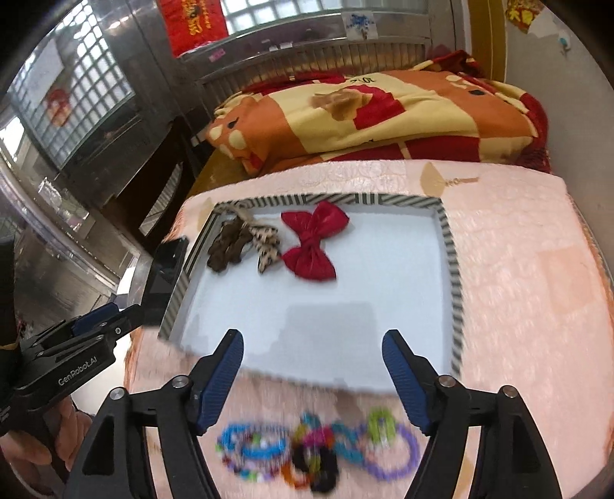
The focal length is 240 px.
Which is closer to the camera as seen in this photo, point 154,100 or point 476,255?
point 476,255

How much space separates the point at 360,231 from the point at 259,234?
0.414ft

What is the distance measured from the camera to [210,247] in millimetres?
330

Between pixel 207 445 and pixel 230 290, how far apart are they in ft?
0.652

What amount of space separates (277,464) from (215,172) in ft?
1.813

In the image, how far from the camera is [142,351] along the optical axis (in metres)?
0.273

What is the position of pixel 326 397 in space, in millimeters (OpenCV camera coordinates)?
(17, 121, 206)

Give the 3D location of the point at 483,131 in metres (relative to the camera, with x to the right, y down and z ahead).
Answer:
(0.264, -0.213, 0.237)

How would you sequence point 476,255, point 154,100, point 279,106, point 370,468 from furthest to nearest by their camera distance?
1. point 154,100
2. point 279,106
3. point 476,255
4. point 370,468

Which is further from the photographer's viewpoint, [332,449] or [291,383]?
[291,383]

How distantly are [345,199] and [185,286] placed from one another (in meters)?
0.242

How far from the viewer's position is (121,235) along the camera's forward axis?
0.370m

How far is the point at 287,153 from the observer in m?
0.349

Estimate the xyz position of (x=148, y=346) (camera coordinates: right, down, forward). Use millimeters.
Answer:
(-235, 110, 276)

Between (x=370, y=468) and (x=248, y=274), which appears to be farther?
(x=248, y=274)

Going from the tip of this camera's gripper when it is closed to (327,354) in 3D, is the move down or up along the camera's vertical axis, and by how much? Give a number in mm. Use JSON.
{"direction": "down", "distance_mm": 46}

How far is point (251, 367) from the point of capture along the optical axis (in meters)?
0.234

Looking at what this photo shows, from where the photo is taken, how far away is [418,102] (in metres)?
0.268

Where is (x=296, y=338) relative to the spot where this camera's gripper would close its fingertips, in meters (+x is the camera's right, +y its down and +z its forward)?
(-0.015, 0.034, 0.113)

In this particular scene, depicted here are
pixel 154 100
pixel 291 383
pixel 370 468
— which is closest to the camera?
pixel 370 468

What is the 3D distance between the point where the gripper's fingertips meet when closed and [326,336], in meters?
0.113

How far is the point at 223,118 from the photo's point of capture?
0.370 meters

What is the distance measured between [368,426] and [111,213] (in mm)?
522

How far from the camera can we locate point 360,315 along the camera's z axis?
0.787ft

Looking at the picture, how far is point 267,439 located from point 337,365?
10.7cm

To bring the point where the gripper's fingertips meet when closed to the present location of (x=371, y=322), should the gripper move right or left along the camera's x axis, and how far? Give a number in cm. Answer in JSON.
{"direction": "right", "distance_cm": 6.2}

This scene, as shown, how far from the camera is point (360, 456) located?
0.160m
